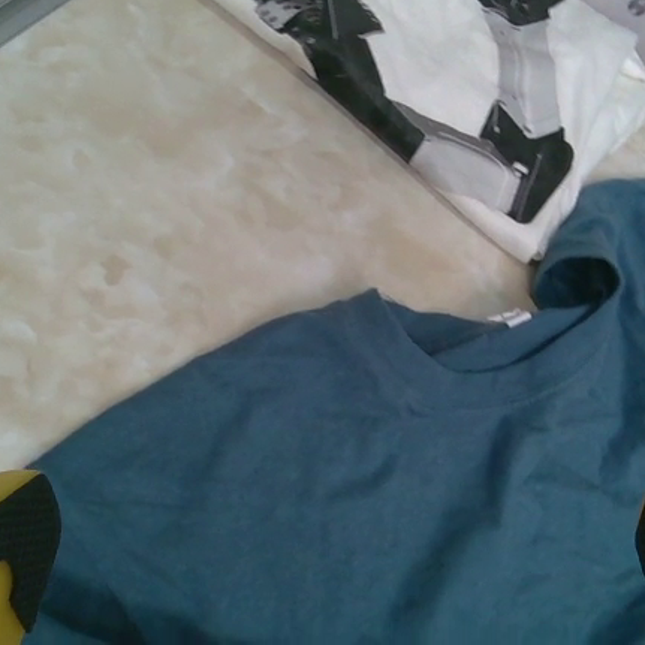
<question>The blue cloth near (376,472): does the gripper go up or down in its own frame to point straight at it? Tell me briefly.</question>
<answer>It's down.</answer>
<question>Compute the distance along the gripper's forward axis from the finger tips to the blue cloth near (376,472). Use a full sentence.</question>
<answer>The approach depth from the fingertips to the blue cloth is about 5.1 inches.</answer>
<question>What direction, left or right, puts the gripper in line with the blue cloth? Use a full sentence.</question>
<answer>Relative to the gripper, the blue cloth is on the right.</answer>
